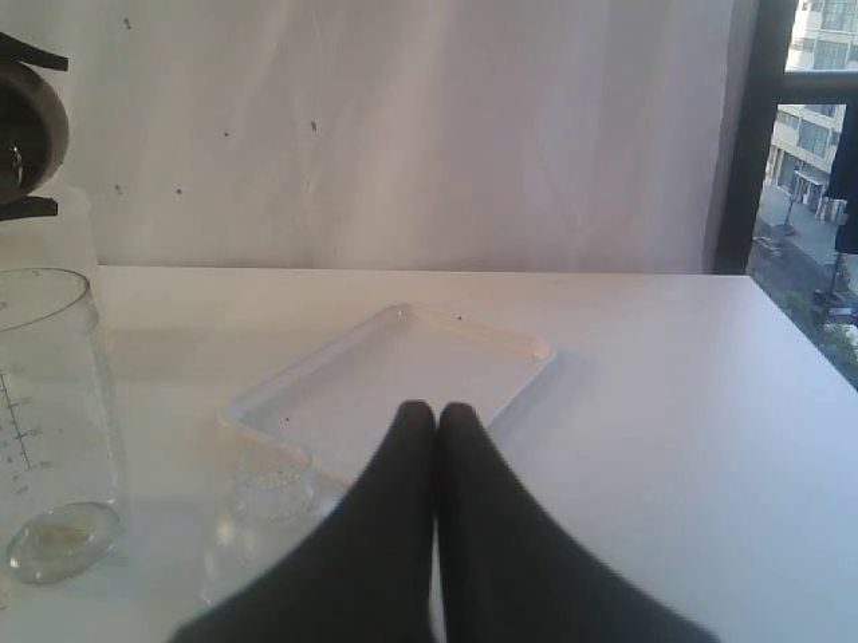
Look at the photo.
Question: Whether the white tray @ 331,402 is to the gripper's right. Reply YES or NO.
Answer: NO

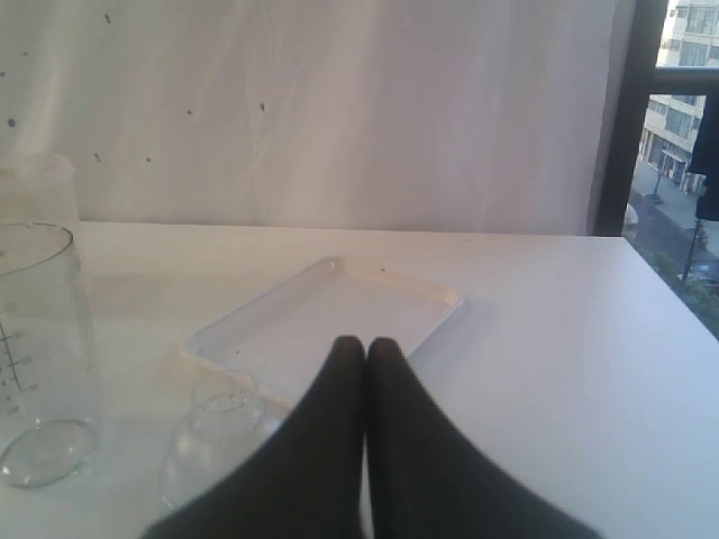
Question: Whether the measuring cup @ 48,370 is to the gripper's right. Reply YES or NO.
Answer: NO

